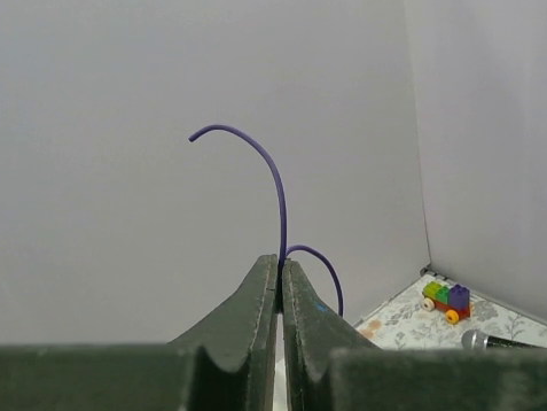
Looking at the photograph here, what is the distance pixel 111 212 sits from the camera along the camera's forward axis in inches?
26.05

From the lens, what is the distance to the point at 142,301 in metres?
0.721

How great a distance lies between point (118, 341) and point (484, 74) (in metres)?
0.779

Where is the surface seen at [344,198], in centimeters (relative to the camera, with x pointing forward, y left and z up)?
(91.5, -14.5, 1.5)

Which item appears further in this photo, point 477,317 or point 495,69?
point 477,317

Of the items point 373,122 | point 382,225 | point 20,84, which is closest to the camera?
point 20,84

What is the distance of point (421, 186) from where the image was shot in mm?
1043

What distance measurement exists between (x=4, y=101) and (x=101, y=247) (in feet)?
0.757

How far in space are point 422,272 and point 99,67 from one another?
2.878 feet

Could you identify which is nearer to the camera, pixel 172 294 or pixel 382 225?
pixel 172 294

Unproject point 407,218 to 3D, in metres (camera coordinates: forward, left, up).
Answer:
(1.044, -0.314, -0.031)

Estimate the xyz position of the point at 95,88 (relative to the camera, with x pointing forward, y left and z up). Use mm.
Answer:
(611, 239, 156)

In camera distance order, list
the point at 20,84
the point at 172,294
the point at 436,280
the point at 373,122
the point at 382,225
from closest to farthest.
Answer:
the point at 20,84 < the point at 172,294 < the point at 373,122 < the point at 382,225 < the point at 436,280

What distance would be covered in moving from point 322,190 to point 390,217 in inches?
8.65

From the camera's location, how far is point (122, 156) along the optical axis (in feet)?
2.136

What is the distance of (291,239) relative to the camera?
0.862m

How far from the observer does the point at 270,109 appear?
768 mm

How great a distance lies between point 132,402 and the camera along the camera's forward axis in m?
0.031

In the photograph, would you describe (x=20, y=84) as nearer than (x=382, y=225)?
Yes

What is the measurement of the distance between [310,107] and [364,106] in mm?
134

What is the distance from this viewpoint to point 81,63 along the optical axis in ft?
1.952

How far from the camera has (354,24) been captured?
822mm

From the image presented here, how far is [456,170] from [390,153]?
145mm
